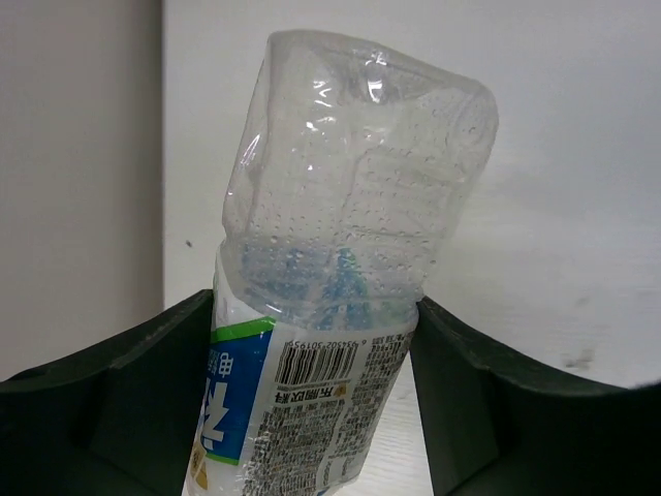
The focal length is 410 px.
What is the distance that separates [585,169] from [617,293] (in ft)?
0.25

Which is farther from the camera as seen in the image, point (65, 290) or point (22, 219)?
point (65, 290)

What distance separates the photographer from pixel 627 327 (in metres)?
0.23

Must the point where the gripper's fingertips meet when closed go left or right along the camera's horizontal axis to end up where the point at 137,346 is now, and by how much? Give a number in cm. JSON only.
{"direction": "left", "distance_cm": 3.8}

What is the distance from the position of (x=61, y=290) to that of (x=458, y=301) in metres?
0.27

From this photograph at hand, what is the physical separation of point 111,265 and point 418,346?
0.27 metres

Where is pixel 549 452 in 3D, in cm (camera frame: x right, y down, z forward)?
(3.1, 2.8, 5.6)

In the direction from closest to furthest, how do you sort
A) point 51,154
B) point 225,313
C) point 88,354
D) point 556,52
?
point 88,354 < point 225,313 < point 556,52 < point 51,154

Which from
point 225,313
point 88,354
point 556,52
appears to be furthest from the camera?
point 556,52

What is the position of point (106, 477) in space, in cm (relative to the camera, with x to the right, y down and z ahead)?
(-4.3, 4.4, 7.8)

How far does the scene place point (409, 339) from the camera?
0.427 feet

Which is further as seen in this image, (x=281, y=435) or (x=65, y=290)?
(x=65, y=290)

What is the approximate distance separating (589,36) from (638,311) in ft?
0.53

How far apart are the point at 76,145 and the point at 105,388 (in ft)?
0.86

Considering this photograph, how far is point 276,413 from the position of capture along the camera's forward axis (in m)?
0.12

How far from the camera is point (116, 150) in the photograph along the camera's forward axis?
0.31 metres

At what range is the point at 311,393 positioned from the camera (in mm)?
116

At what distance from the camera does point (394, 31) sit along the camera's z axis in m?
0.26

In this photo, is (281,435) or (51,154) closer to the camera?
(281,435)

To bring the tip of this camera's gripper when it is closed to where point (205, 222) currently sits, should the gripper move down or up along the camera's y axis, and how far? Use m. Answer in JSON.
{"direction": "up", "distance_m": 0.042}

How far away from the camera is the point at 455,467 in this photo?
0.09 metres

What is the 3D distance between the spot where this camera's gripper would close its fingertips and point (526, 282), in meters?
0.16

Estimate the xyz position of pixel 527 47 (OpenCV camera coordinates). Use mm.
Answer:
(121, -125, 241)

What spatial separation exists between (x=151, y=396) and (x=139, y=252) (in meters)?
0.27

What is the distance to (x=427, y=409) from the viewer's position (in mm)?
119

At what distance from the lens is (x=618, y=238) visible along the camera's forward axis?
233 millimetres

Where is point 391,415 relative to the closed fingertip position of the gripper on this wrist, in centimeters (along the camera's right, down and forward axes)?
(5.1, 9.5, 12.9)
